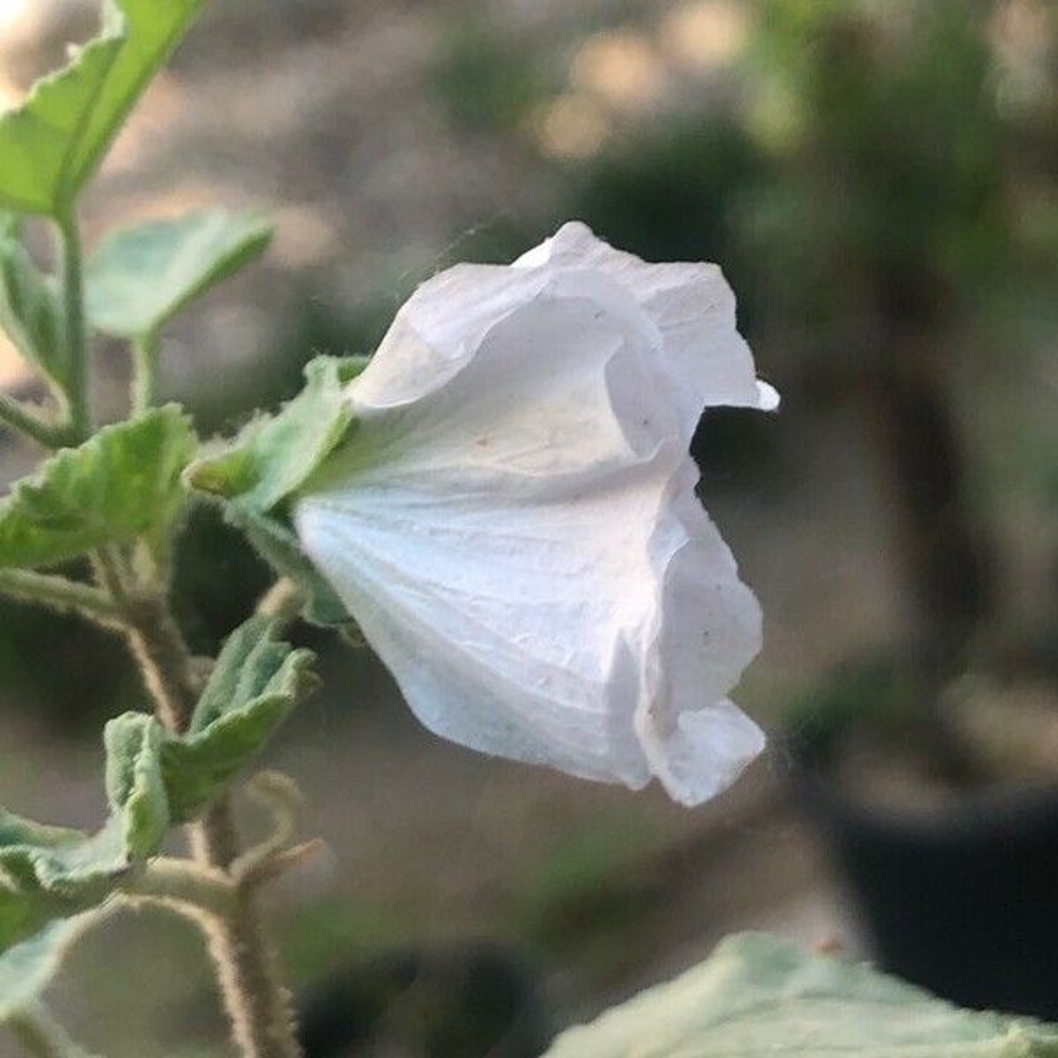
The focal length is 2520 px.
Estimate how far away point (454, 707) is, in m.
0.17
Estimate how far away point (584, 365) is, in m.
0.17
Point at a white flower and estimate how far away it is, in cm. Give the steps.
Position in the image: (549, 515)
Endpoints: (512, 267), (602, 780)
Size in the image = sqrt((602 - 512)^2 + (780 - 267)^2) = 521 px
Real size ≈ 3.5 cm
Distance = focal length * real size / size in the image = 2520 * 3.5 / 521 = 16.9 cm
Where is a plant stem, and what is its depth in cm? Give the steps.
Position in the image: (210, 838)
Endpoints: (111, 556), (274, 1057)
Size in the image = sqrt((274 - 111)^2 + (1057 - 556)^2) = 527 px
Real size ≈ 4.2 cm
Distance = focal length * real size / size in the image = 2520 * 4.2 / 527 = 20.1 cm
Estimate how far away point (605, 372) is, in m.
0.17
